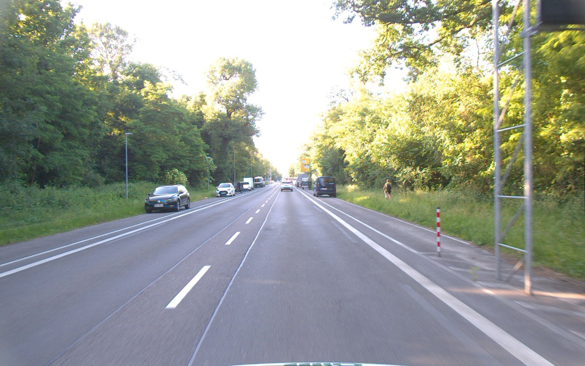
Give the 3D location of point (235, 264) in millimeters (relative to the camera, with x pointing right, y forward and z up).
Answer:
(-1133, 9052, -1476)

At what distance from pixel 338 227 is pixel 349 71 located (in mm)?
14583

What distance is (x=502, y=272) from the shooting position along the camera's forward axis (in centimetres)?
792

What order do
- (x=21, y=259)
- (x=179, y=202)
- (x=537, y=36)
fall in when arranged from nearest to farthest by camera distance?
1. (x=537, y=36)
2. (x=21, y=259)
3. (x=179, y=202)

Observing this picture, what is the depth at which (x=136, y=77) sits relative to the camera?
61.5 m

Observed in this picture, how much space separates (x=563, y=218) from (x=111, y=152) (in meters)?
46.8

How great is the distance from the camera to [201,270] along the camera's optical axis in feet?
27.8

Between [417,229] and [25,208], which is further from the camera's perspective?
[25,208]

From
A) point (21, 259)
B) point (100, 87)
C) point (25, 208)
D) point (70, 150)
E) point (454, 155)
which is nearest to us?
point (21, 259)

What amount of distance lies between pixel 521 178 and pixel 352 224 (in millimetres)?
13085

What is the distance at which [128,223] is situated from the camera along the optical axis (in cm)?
2087

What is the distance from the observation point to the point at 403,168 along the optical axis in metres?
41.5

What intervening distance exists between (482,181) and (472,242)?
18.1 metres

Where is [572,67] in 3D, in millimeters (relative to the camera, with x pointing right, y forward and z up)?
(8431, 15104, 3296)

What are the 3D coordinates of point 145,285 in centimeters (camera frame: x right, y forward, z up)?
(-230, 746, -152)

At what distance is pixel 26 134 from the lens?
2579 centimetres

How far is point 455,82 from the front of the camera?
2992cm

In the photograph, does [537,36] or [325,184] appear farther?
[325,184]

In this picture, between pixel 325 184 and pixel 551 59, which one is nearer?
pixel 551 59

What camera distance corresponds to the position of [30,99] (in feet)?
97.8

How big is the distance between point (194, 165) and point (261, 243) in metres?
53.6

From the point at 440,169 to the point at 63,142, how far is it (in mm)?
26656

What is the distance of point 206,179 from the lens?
7981 centimetres
